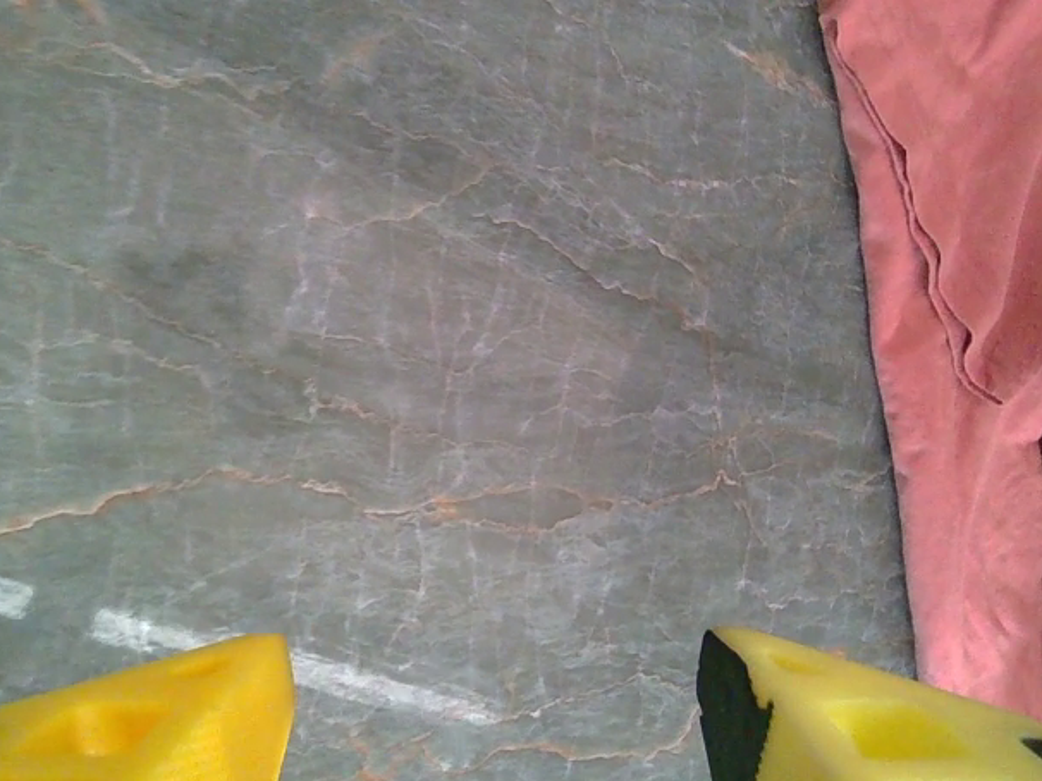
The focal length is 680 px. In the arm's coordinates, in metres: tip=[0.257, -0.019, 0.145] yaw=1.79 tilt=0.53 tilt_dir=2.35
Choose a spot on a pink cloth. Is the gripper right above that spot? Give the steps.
Pink cloth: at (937, 78)
Spot straight below the gripper: (307, 459)
Offset right in the picture: about 0.277 m
Offset up in the picture: about 0.139 m
Picture right, in the arm's axes = (cos(yaw), sin(yaw)) = (cos(1.79), sin(1.79)) = (-0.217, 0.976)
Picture up, in the arm's axes = (-sin(yaw), cos(yaw)) = (-0.976, -0.217)
Move = offset right * picture right + offset up * picture up = 0.277 * (-0.217, 0.976) + 0.139 * (-0.976, -0.217) = (-0.196, 0.240) m
Target = tip + move = (0.257, -0.019) + (-0.196, 0.240) = (0.061, 0.221) m
Length of the move = sqrt((-0.196)^2 + 0.240^2) = 0.310 m
Lined up (within 0.02 m)? 0.310 >= 0.02, so no
